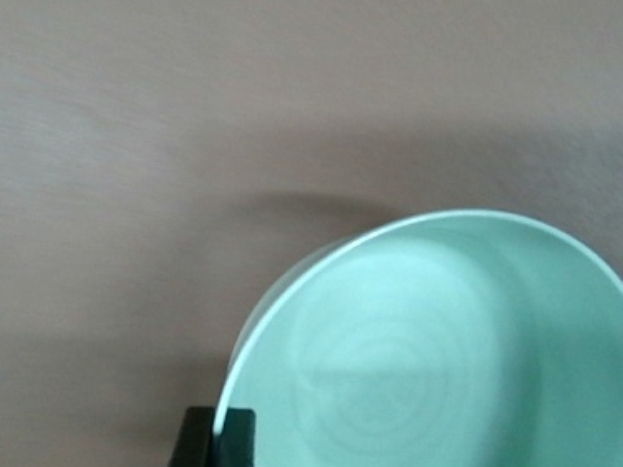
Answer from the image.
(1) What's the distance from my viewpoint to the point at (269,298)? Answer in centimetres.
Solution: 18.0cm from the camera.
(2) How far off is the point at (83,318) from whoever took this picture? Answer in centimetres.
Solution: The depth is 20.3cm.
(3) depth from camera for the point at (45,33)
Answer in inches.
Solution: Its depth is about 7.6in.
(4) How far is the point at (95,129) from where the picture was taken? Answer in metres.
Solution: Estimated at 0.197m.
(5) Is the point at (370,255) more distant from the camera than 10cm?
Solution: Yes.
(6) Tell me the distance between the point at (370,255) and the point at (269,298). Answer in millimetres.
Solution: Straight line: 34mm.
